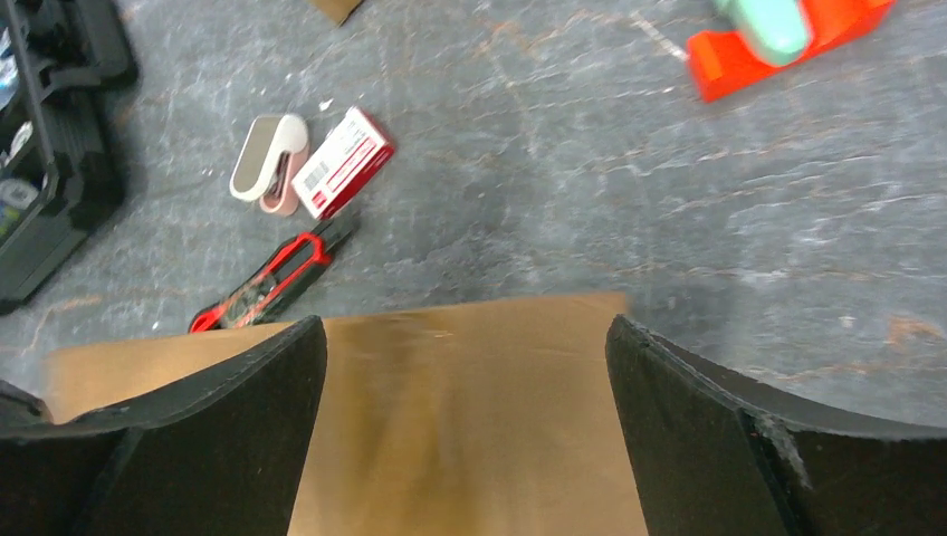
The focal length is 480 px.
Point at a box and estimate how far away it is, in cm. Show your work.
Position in the image: (356, 150)
Opposite edges: (304, 204), (376, 126)
Size in the image = √((376 − 304)² + (204 − 126)²) = 106 px
True size ≈ 7.1 cm
Depth = focal length × true size ÷ size in the image = 480 × 7.1 ÷ 106 = 32.2 cm
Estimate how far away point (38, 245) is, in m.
0.400
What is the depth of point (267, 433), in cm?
10.5
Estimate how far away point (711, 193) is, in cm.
23.9
